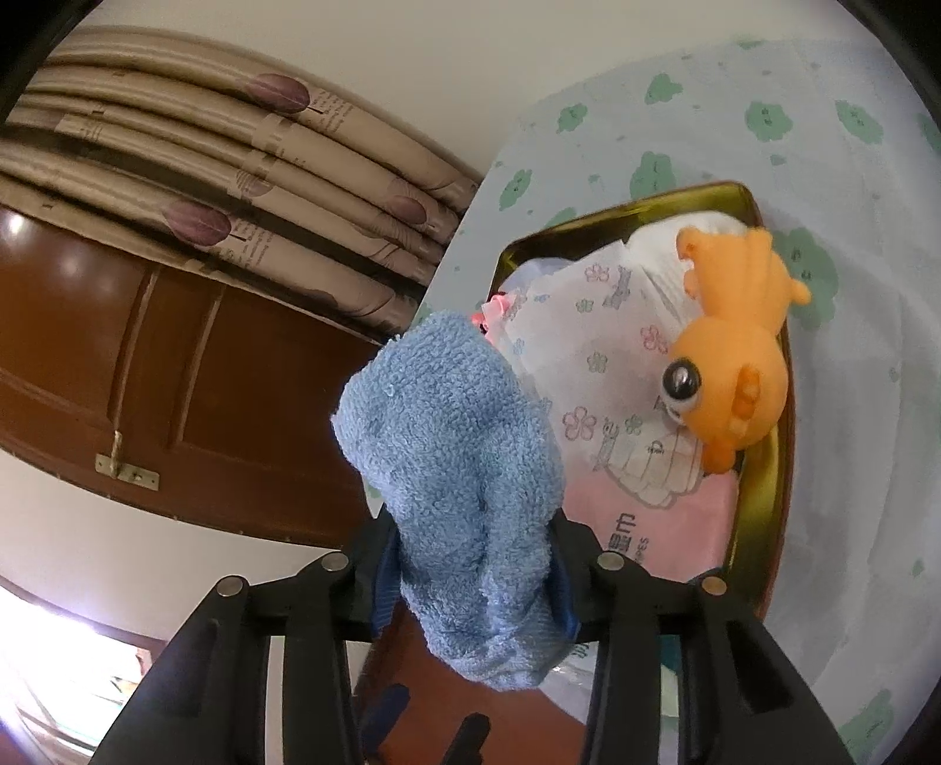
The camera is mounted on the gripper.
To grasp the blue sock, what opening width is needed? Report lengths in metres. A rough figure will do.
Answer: 0.05 m.
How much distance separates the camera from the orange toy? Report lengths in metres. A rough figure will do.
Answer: 0.08 m.
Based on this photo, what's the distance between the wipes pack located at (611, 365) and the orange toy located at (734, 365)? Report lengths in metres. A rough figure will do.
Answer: 0.06 m.
